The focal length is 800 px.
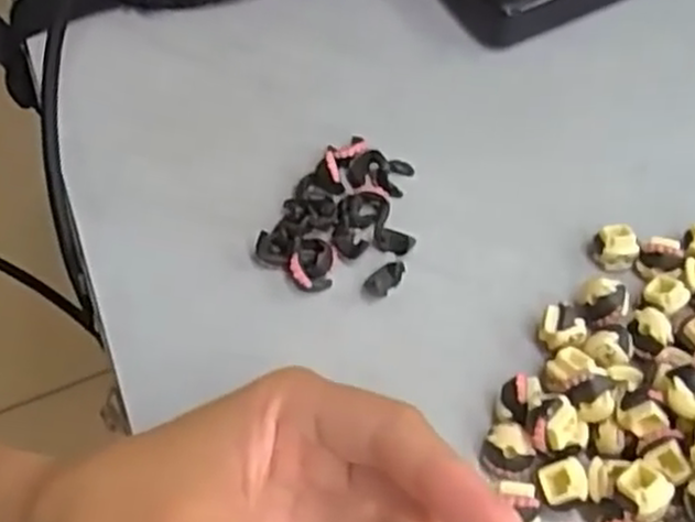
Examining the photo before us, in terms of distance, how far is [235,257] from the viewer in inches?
12.03

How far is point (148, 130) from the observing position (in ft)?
1.093

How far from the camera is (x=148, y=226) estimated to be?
31.3cm

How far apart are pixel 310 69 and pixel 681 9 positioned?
0.176 meters

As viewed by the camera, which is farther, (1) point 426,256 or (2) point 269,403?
(1) point 426,256

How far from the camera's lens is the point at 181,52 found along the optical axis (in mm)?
360

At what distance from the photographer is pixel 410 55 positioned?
0.357m

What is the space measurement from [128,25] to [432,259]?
0.589ft

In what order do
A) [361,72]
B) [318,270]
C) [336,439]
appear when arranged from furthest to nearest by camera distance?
[361,72] → [318,270] → [336,439]

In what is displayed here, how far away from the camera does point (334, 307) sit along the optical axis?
292mm

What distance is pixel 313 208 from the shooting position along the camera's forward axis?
30.2 centimetres

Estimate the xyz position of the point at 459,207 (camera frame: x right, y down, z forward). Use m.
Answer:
(0.044, -0.021, 0.307)

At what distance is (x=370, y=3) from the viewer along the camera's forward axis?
37.2 centimetres

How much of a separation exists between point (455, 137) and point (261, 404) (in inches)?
6.18

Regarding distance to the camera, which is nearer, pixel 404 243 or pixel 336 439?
pixel 336 439

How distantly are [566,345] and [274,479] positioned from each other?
111 mm

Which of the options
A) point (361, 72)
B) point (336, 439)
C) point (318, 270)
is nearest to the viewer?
point (336, 439)

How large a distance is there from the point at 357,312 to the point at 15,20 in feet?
0.714

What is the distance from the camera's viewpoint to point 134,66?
35.5 cm

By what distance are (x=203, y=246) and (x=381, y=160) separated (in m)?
0.076

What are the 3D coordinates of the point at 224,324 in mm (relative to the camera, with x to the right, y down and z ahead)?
(-43, 22, 291)

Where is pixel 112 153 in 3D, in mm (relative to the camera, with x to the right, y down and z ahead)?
(-91, -42, 325)
